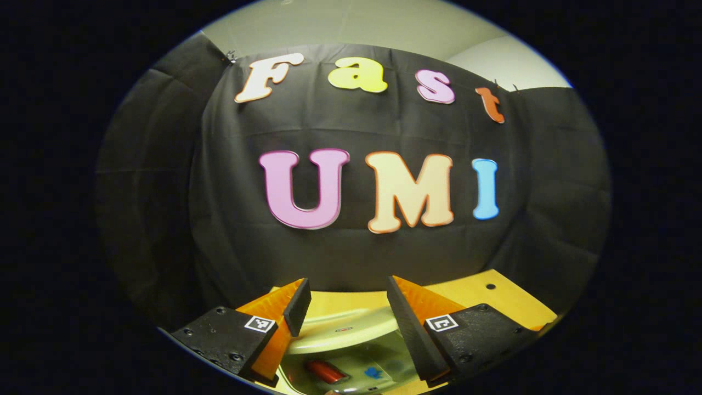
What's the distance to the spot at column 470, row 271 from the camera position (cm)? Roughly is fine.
64

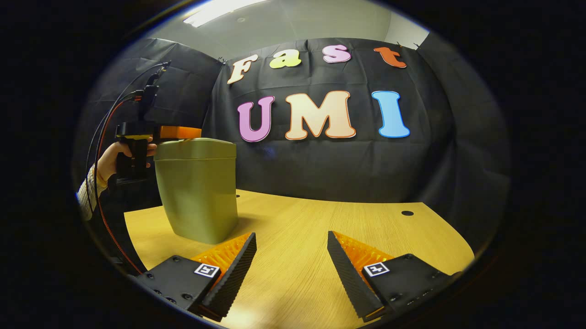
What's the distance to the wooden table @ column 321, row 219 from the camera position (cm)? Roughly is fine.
51

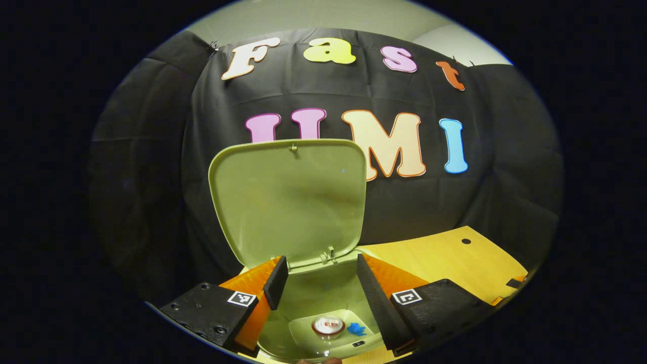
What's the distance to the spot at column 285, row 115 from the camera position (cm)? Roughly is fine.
51

